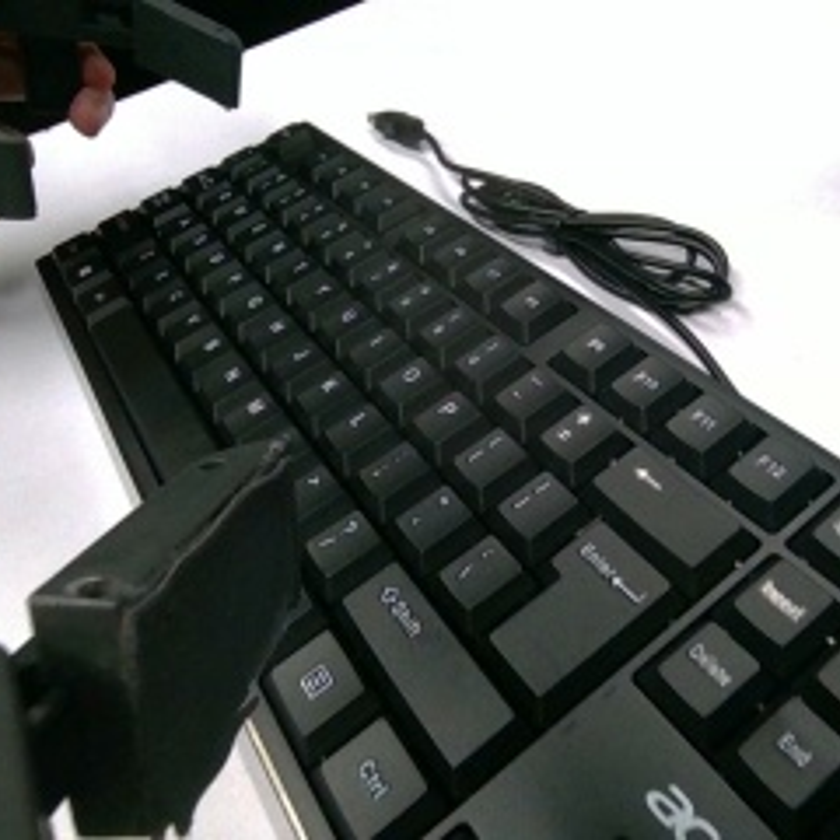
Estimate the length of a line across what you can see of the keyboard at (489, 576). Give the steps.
True size ≈ 12.7 cm
Edge pixels: (256, 696), (786, 425)
Size in pixels = √((786 − 256)² + (696 − 425)²) = 595 px
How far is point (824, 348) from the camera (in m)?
0.21
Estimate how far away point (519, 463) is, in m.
0.18
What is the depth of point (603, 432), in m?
0.18
